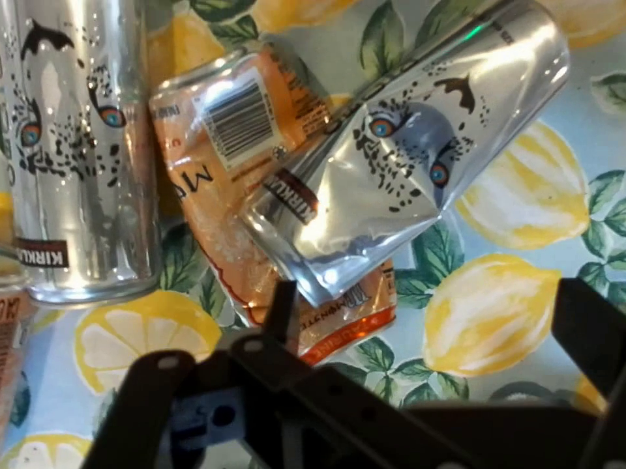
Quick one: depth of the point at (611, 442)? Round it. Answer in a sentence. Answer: The z-distance from the camera to the point at (611, 442) is 7 centimetres.
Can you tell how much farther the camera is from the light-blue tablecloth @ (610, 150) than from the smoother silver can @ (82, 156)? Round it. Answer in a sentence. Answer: The camera's distance to the light-blue tablecloth @ (610, 150) is greater than its distance to the smoother silver can @ (82, 156) by 6 centimetres.
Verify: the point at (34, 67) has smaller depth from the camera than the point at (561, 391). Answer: Yes.
